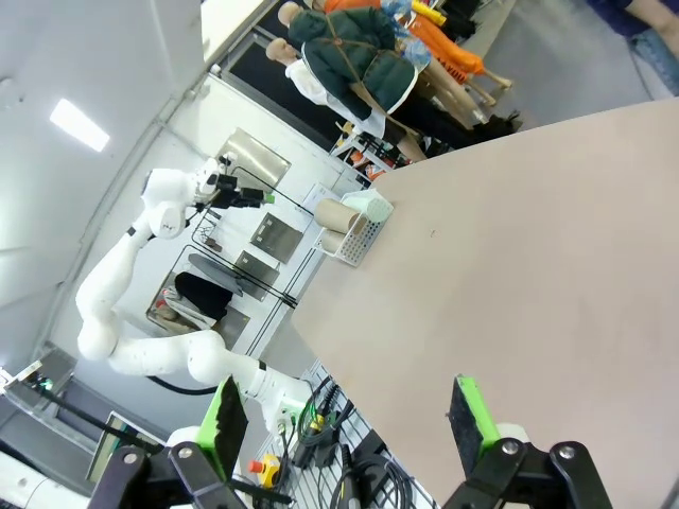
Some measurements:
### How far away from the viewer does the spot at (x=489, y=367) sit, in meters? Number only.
0.44

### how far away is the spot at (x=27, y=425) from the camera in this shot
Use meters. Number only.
2.28

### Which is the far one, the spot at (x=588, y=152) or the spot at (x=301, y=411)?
spot at (x=301, y=411)

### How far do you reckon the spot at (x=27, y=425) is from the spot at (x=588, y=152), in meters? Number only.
3.88

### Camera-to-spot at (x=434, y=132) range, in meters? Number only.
2.18

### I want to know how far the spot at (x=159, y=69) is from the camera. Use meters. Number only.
2.96

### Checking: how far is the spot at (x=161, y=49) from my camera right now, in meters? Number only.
2.74

